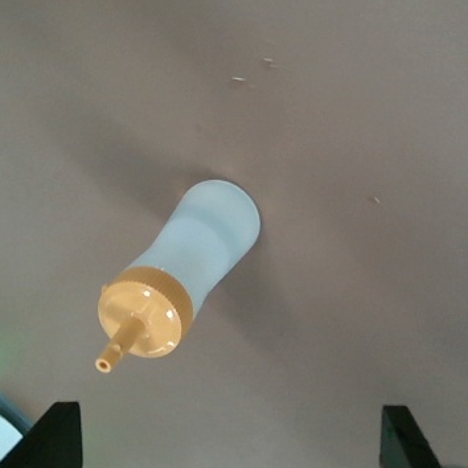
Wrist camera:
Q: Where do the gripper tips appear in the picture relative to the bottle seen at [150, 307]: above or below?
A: In the picture, the gripper tips are below the bottle seen at [150, 307].
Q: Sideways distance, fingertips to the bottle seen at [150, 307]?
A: Measured sideways from the fingers, the position of the bottle seen at [150, 307] is 57 mm to the left.
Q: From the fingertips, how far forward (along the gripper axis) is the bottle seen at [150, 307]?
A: Along the gripper's pointing direction, the bottle seen at [150, 307] lies ahead of the fingertips by 134 mm.
